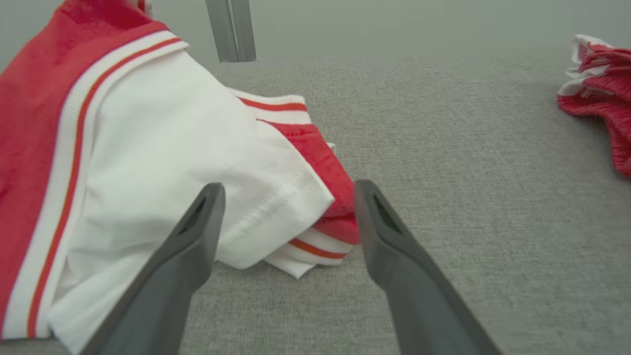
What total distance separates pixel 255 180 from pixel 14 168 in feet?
0.367

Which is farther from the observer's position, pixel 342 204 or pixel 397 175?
pixel 397 175

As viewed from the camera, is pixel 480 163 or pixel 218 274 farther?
pixel 480 163

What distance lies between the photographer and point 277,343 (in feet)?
0.411

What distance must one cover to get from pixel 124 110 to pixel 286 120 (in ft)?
0.237

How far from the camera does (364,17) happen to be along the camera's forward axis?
568mm

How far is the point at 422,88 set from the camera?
26.6 cm

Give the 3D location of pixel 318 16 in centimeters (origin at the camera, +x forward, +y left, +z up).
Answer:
(56.3, -0.6, 28.5)

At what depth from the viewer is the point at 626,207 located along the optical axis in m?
0.177

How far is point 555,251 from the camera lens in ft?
0.516

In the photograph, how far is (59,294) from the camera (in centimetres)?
12.0

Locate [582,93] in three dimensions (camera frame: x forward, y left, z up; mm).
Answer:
(232, -179, 57)

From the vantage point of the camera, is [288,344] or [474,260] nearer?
[288,344]

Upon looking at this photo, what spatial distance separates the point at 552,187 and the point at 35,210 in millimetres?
254

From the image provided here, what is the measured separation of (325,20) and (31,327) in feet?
1.912

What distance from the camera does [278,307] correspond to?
13.5 centimetres

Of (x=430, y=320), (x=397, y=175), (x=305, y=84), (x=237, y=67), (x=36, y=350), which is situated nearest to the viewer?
(x=430, y=320)

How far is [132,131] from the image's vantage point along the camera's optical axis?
0.438 feet

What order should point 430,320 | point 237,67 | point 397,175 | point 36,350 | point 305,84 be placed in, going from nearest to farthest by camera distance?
point 430,320, point 36,350, point 397,175, point 305,84, point 237,67

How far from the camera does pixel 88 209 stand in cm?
12.4

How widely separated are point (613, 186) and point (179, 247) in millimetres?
222

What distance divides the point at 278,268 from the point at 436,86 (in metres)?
0.201

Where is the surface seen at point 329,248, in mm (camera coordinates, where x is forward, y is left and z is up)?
(143, -6, -31)
